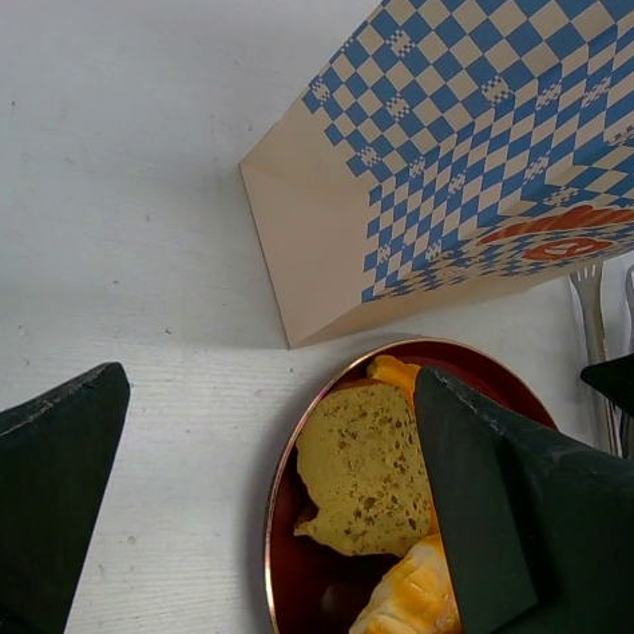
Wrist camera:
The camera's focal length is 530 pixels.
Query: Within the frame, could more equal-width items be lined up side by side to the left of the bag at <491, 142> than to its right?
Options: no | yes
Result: yes
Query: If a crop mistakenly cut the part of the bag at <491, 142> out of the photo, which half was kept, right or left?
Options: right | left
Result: left
